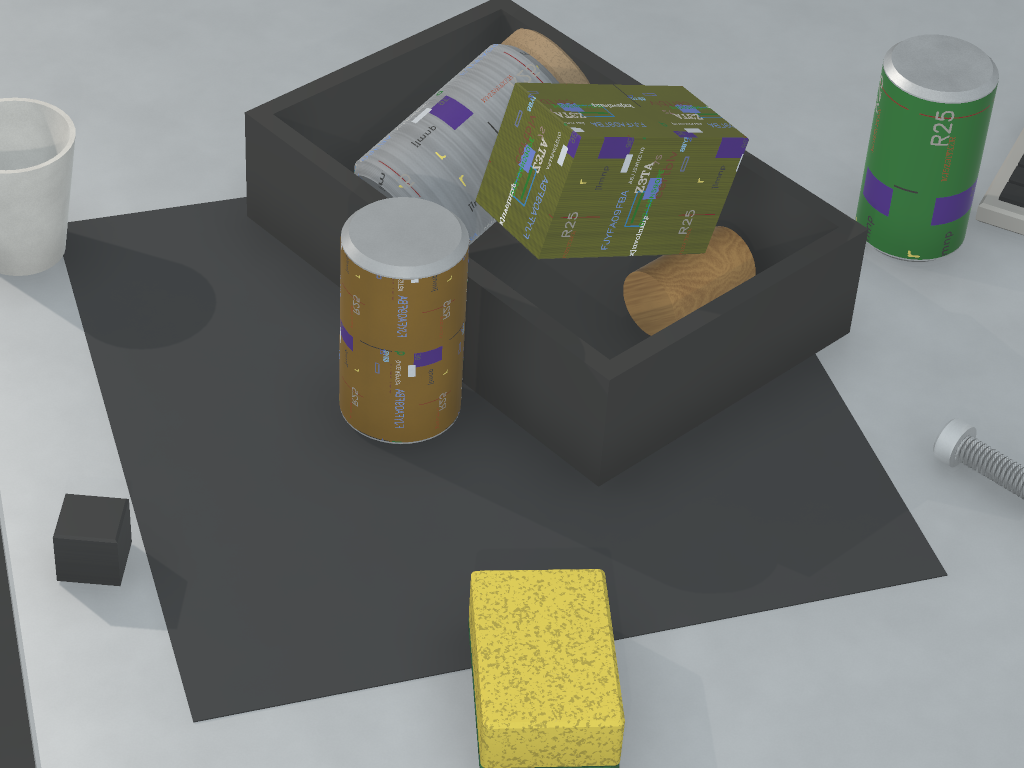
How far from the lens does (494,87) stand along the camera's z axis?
1.42 m

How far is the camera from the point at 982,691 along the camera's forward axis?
4.099ft

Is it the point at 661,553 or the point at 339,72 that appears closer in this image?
the point at 661,553

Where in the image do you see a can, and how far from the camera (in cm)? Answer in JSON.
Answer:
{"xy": [926, 146], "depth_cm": 144.4}

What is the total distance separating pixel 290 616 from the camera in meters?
1.26

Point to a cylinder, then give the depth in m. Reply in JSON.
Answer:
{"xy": [687, 281], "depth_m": 1.414}

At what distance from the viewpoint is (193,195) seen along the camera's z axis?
1516mm

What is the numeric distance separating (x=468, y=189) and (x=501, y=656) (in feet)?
1.03

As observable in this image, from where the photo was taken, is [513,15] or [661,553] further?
[513,15]

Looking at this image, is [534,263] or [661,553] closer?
[661,553]

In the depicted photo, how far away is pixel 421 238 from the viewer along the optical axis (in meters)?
1.30

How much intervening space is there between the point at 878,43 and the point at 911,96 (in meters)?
0.26

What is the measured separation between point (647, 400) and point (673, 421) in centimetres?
3.7

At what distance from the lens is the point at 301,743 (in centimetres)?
120.2

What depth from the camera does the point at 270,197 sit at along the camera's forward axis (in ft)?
4.83

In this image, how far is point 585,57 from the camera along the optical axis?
1.51 m

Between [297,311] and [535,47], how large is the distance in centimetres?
20.1

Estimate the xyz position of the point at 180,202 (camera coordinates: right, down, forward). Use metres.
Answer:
(-0.197, -0.108, 1.510)

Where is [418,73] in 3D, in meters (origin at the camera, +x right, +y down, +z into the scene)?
(-0.056, -0.187, 1.525)
